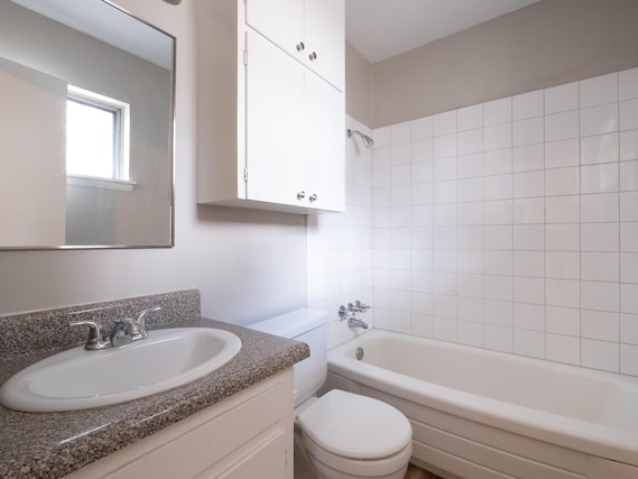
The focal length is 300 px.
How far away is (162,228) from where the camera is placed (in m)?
1.10

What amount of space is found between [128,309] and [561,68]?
2512 millimetres

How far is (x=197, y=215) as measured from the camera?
3.98 ft

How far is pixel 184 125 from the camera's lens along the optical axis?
117cm

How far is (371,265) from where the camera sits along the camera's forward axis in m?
2.43

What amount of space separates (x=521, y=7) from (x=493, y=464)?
2.51m

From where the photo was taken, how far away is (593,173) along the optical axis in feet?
5.46

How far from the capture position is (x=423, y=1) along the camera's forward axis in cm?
182

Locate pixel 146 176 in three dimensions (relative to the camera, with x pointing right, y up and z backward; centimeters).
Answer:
(-64, 23, -109)

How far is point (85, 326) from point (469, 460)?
5.31 ft

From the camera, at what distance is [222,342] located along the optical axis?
0.89 metres

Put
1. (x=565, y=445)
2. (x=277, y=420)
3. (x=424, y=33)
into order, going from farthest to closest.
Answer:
(x=424, y=33) → (x=565, y=445) → (x=277, y=420)

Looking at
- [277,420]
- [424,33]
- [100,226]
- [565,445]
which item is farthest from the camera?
[424,33]

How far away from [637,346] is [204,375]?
210 centimetres

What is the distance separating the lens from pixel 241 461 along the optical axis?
2.33ft

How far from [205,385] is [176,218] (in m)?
0.73

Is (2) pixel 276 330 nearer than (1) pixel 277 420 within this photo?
No

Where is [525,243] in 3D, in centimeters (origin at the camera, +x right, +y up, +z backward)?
(124, -3, -184)

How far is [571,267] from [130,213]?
2215mm

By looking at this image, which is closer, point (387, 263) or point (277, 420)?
point (277, 420)

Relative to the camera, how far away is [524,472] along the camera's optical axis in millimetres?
1232

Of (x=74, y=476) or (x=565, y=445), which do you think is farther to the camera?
(x=565, y=445)

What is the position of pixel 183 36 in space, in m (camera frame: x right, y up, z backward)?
(-0.54, 0.80, -1.16)
